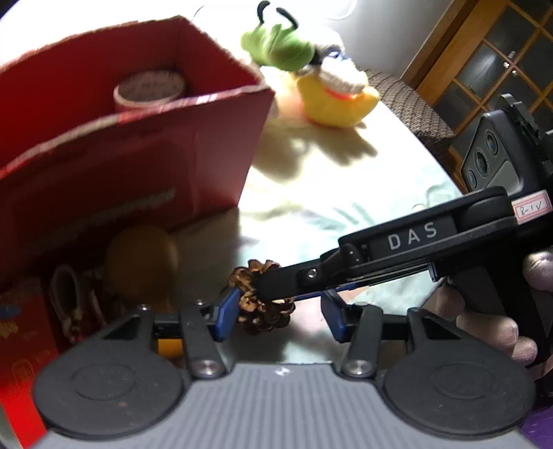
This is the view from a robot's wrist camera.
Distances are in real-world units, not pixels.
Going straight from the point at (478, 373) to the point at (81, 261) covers 23 cm.
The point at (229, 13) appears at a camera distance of 52 cm.
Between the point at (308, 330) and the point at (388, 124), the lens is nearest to the point at (308, 330).
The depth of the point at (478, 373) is 5 cm.
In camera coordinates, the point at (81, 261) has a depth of 15 cm.
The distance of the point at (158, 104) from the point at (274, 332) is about 23 cm.
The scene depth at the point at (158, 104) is 20 cm.
